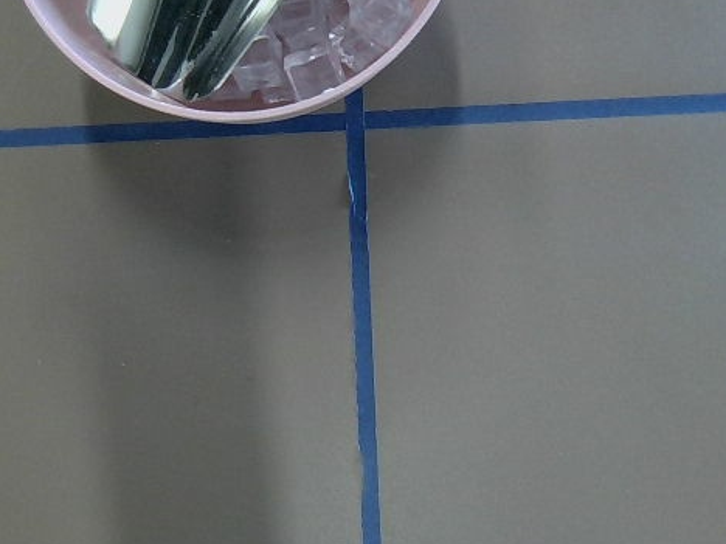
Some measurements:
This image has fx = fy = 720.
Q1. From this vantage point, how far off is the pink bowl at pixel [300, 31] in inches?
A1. 13.4 inches

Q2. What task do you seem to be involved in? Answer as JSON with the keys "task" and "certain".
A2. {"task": "possibly scooping or picking up clear cubes with a shiny metal utensil", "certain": false}

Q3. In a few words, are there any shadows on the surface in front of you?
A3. Yes, soft, blurry shadows.

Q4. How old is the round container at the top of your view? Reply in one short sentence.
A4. I can't tell its age from a photo.

